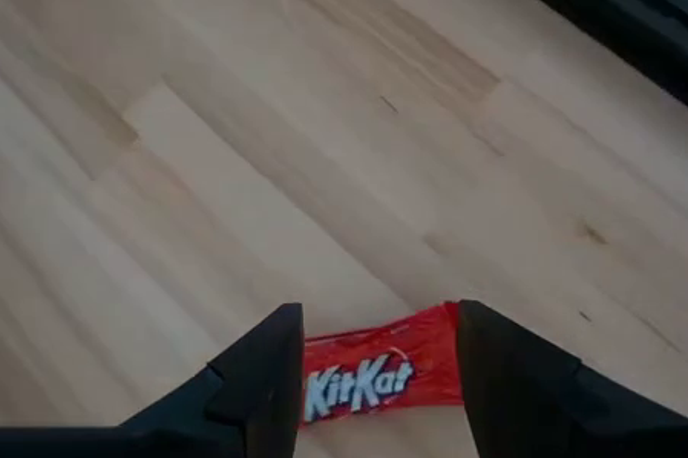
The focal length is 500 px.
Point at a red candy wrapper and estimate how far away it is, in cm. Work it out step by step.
Location: (376, 368)
Edge pixels: (376, 328), (386, 410)
Size in the image = √((386 − 376)² + (410 − 328)²) = 83 px
Actual size ≈ 2.7 cm
Depth = focal length × actual size / size in the image = 500 × 2.7 / 83 = 16.3 cm
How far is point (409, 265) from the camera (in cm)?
18.5
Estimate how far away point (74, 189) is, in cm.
20.3
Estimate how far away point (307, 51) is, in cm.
20.9
